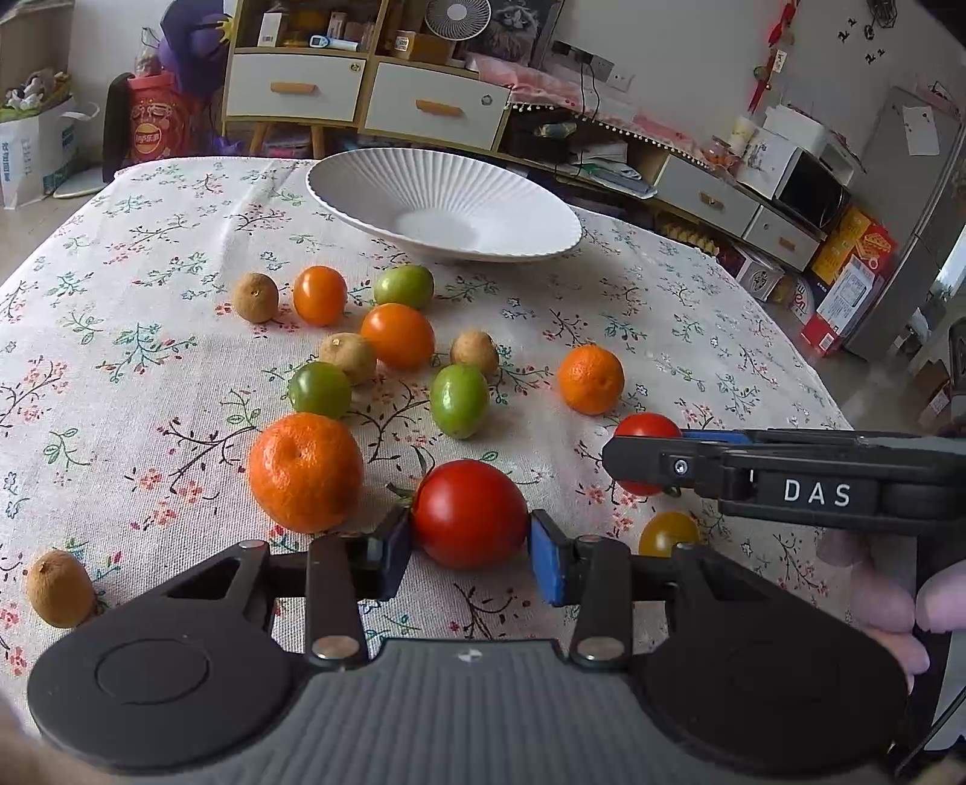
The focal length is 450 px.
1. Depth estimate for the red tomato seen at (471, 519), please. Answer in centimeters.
about 13.2cm
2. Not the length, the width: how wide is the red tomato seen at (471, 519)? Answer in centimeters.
about 3.7cm
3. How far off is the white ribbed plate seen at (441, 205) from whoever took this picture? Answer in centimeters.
about 35.1cm
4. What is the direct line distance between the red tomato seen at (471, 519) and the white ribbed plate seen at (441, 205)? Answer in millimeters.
about 302mm
